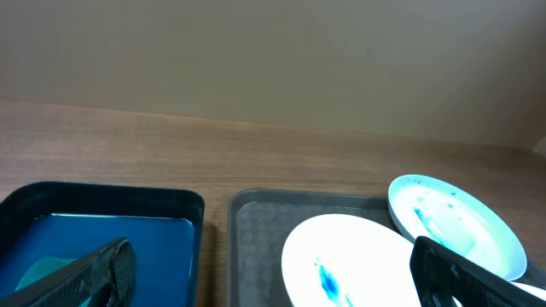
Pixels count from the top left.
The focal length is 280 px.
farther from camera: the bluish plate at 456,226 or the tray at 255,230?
The bluish plate is further.
